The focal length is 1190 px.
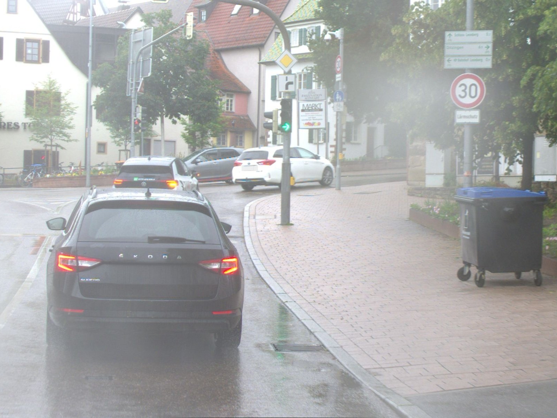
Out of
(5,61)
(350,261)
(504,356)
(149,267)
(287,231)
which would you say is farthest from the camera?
(5,61)

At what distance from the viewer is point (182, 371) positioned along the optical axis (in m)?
9.78

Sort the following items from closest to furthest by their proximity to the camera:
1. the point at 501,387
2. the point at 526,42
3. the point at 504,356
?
the point at 501,387, the point at 504,356, the point at 526,42

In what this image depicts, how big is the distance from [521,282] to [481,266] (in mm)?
617

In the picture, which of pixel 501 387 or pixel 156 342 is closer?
pixel 501 387

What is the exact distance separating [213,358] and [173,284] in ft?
2.26

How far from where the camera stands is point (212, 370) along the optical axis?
32.4 ft

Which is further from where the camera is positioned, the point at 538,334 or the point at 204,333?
the point at 538,334

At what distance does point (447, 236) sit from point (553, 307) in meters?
10.4

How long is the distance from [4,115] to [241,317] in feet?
182

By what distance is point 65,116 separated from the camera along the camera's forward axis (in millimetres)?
62837

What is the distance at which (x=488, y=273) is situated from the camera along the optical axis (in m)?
16.0

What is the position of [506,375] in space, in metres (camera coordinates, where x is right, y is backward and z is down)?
(1.82, -9.58, 1.32)

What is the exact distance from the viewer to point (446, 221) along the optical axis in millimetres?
25601

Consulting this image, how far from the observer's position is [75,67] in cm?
6682

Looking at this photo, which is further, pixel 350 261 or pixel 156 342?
pixel 350 261

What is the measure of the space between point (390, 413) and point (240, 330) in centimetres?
203

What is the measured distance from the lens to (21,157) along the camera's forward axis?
66.0 metres

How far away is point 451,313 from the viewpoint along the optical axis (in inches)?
539

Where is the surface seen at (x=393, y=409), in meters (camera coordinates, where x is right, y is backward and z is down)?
(0.81, -8.40, 1.40)

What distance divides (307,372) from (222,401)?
74 centimetres

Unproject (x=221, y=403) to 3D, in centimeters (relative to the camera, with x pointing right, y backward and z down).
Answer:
(-46, -962, 156)

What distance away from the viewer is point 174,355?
9752 millimetres
